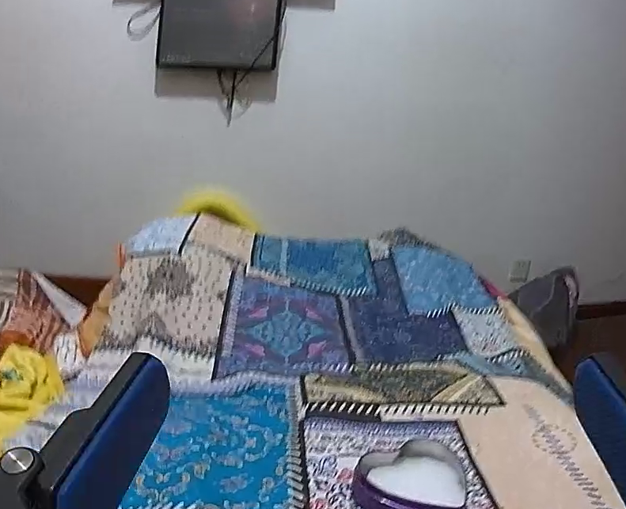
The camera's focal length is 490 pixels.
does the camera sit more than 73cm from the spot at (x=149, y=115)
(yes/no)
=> yes
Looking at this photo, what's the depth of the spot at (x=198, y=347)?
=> 71.4cm
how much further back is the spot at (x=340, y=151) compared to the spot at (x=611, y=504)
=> 128.4cm
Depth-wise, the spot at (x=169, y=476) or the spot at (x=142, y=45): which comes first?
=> the spot at (x=169, y=476)
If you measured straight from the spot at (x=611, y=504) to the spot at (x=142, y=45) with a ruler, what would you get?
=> 166.9cm
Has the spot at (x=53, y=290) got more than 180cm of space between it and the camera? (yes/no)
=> no
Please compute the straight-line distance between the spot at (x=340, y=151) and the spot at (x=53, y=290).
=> 103.1cm
